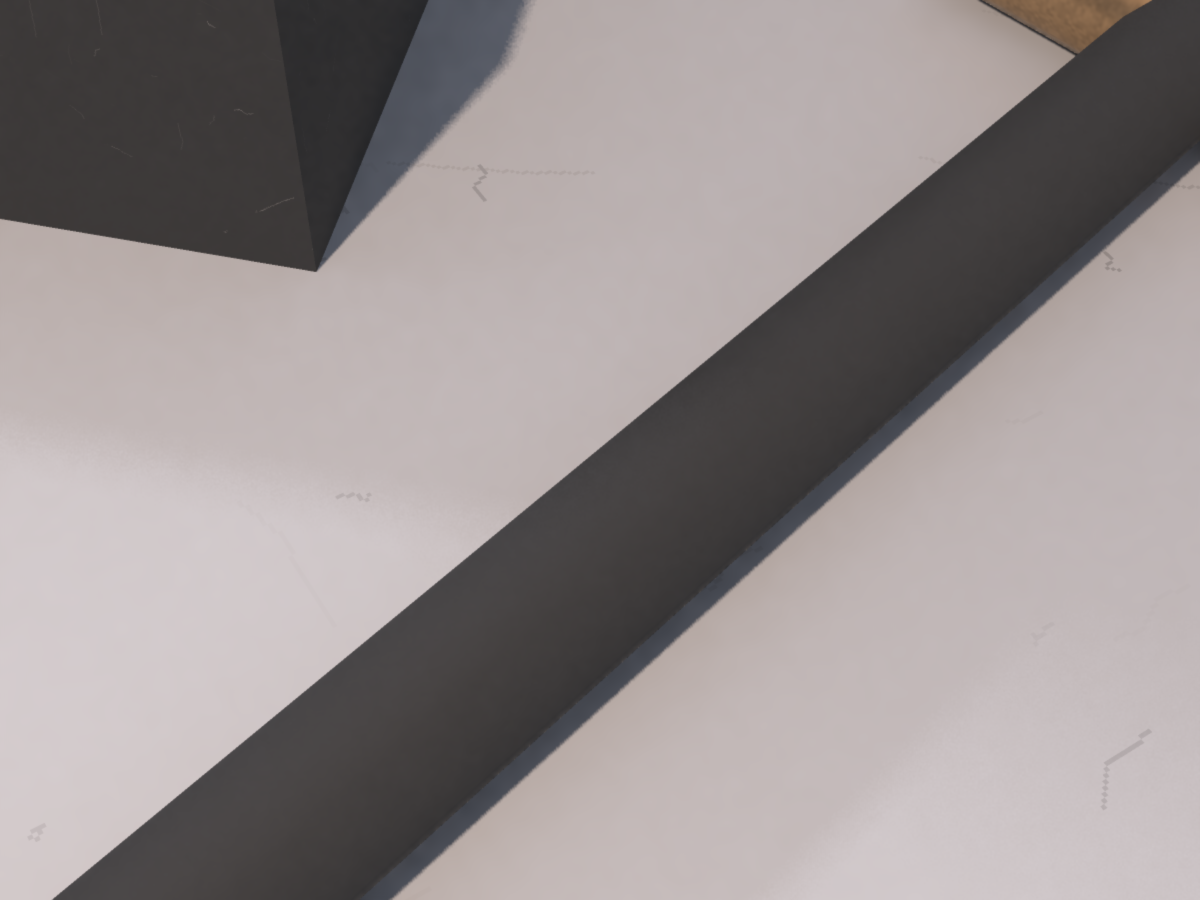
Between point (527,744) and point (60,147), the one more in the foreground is point (527,744).
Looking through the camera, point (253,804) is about 232 mm away.
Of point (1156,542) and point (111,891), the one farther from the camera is point (1156,542).
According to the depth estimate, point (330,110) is 311 mm from the camera.
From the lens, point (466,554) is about 285 mm away.
